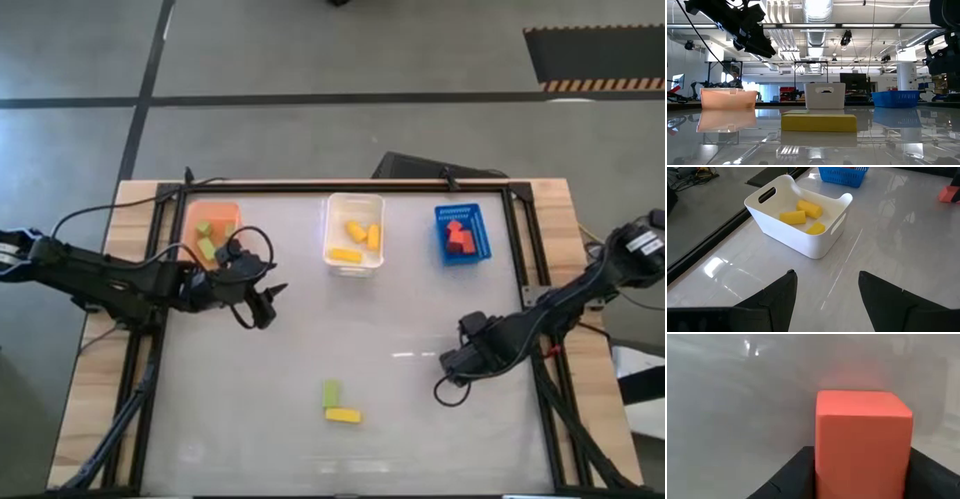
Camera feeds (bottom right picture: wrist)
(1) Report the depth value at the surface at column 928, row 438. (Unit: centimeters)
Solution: 11 centimeters
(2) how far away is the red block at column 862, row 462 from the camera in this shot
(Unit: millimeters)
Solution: 84 millimeters
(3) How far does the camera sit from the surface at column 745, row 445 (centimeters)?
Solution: 11 centimeters
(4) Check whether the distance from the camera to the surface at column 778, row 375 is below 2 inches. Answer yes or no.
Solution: no
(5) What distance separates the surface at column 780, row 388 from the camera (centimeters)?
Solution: 11 centimeters
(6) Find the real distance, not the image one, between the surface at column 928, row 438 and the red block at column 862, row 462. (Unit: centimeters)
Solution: 4 centimeters
